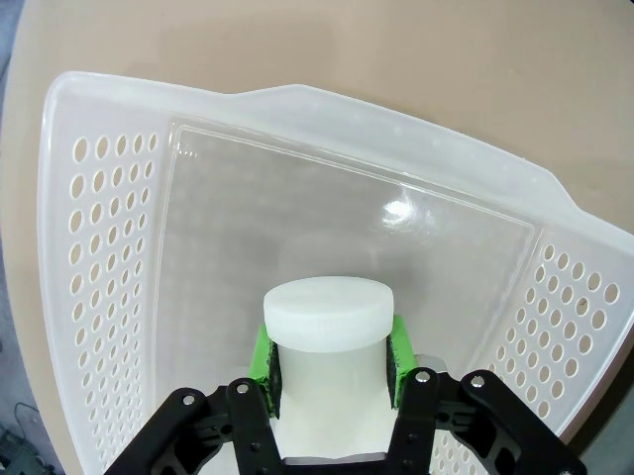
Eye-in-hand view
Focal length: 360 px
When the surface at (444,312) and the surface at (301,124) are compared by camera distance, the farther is the surface at (444,312).
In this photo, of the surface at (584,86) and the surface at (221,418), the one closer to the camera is the surface at (221,418).
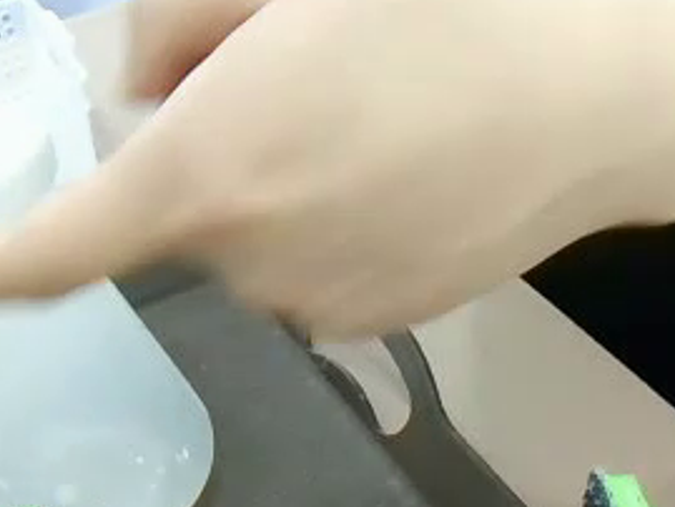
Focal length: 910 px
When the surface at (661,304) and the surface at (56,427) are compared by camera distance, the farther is the surface at (661,304).
